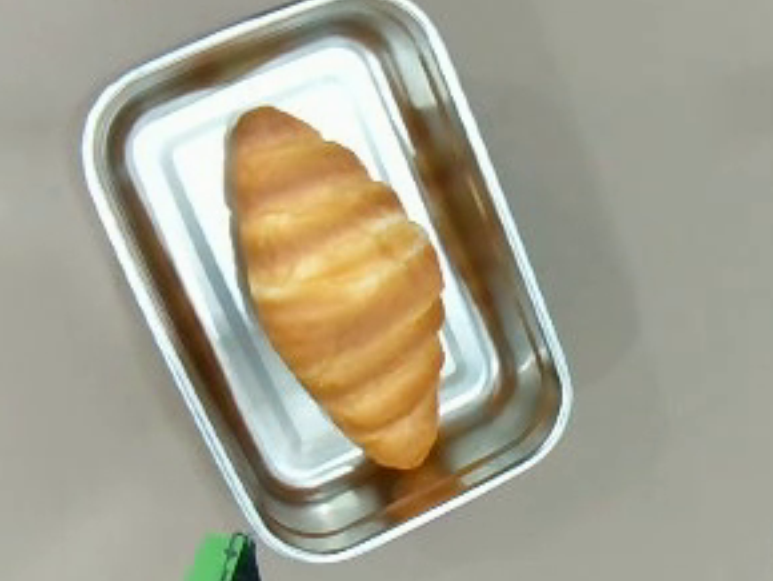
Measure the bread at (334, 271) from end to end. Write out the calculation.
Physical size ≈ 12.7 cm
Edges: (230, 136), (438, 406)
Apparent size = sqrt((438 - 230)^2 + (406 - 136)^2) = 341 px
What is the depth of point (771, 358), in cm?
44.8
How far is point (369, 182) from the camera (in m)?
0.340
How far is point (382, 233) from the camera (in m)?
0.334
